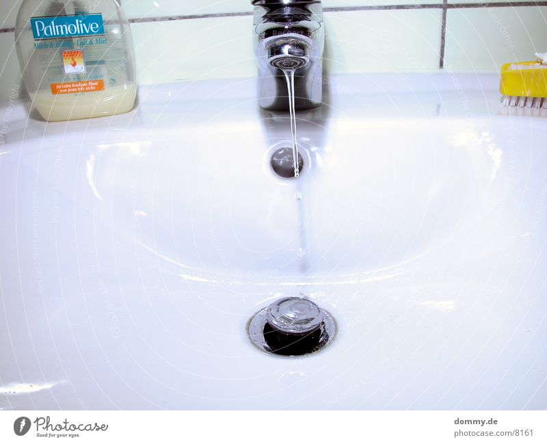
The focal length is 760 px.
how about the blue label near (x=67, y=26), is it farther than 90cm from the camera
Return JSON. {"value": false}
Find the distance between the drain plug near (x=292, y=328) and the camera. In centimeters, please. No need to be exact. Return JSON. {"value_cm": 52}
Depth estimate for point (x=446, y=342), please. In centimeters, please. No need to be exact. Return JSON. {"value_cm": 50}
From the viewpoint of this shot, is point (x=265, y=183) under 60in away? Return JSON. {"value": true}
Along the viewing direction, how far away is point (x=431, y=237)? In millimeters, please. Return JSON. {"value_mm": 559}
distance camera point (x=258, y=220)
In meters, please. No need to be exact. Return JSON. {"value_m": 0.57}
